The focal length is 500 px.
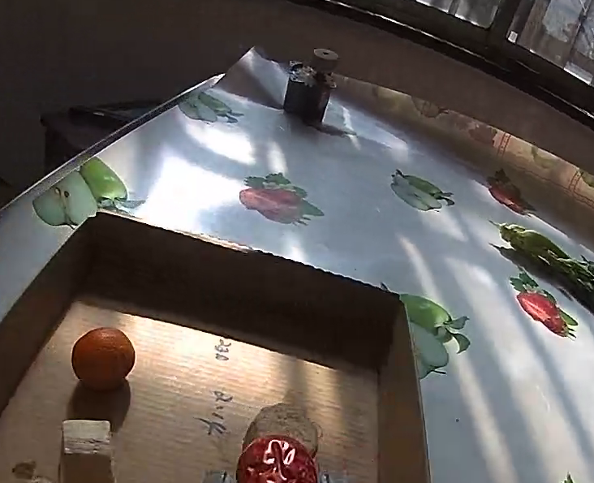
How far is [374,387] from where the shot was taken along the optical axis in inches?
11.03

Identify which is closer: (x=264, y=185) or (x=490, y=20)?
(x=264, y=185)

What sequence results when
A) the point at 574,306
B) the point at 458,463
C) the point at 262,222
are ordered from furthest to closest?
the point at 574,306 > the point at 262,222 > the point at 458,463

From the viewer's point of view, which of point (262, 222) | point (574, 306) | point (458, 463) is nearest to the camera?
point (458, 463)

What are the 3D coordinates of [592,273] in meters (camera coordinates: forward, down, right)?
(0.478, 0.018, 0.322)

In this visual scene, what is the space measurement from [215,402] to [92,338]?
2.73 inches

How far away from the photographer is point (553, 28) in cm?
118.5

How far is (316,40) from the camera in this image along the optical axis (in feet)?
3.996

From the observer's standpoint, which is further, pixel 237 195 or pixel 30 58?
pixel 30 58

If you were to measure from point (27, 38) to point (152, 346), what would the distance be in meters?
1.469

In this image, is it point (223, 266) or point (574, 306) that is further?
point (574, 306)

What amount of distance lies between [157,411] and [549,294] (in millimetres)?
398

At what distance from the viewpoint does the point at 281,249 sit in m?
0.375

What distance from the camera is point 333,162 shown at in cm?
54.4

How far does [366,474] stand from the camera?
8.97 inches

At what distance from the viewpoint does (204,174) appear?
1.453ft

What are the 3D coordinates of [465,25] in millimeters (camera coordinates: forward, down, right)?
(1251, -623, 460)

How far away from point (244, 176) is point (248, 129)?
124 millimetres

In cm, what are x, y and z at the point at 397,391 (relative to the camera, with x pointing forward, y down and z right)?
(25.7, 7.9, 5.5)

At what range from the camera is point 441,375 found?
307 mm

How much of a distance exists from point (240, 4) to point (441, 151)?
2.616ft

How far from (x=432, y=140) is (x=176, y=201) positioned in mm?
419

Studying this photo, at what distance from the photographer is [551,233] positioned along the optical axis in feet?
1.952
